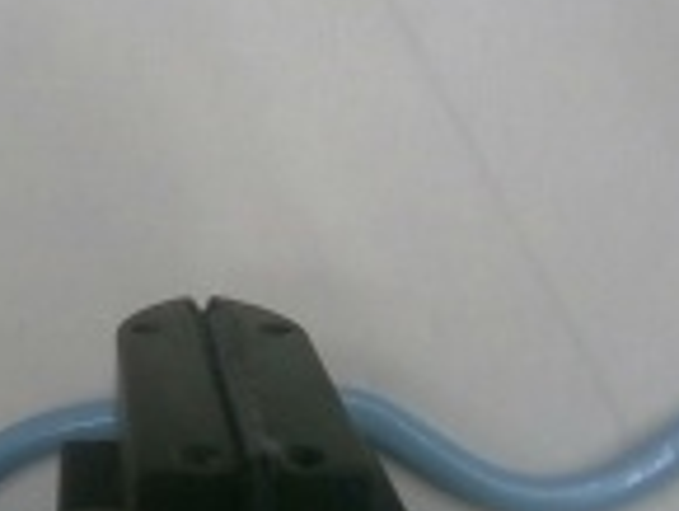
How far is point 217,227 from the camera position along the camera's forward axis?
12.2cm

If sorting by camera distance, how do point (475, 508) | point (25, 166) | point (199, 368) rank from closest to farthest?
1. point (199, 368)
2. point (475, 508)
3. point (25, 166)

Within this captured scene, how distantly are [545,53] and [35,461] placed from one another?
0.07 m

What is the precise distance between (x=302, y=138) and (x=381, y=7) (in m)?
0.02

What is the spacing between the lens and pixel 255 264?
119 millimetres

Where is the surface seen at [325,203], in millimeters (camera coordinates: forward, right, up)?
(121, -2, 6)

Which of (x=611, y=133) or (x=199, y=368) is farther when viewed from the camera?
(x=611, y=133)

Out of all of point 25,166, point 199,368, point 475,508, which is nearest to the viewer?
point 199,368

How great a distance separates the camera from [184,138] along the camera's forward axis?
4.98 inches

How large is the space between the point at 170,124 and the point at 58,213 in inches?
0.70

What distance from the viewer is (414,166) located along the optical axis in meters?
0.12

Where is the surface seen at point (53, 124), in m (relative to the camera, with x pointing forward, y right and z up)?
(0.129, -0.037, 0.017)

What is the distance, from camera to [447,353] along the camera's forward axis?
11.3 cm

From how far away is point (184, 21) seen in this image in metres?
0.13

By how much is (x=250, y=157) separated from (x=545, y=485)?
0.163 ft

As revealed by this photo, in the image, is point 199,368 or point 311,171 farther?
point 311,171

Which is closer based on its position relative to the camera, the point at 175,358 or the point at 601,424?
the point at 175,358

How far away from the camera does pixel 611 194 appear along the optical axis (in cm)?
11.8

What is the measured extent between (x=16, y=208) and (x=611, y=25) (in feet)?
0.24

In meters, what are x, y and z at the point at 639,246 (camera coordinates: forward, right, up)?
(0.116, 0.030, 0.001)

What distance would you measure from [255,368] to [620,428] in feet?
0.14

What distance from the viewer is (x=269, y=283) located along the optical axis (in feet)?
0.39

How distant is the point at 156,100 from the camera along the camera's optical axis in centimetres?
12.9
